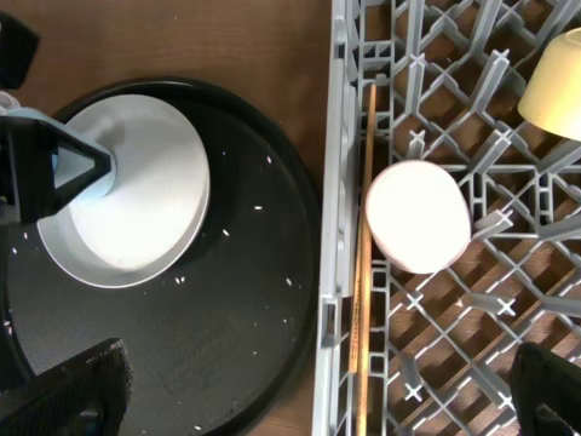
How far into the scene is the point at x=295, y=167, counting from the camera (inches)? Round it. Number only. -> 14
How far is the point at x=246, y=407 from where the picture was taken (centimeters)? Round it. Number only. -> 34
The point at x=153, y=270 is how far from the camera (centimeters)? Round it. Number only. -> 37
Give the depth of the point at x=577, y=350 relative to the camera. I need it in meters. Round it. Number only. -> 0.28
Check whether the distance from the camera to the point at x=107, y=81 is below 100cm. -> Yes
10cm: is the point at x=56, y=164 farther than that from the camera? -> Yes
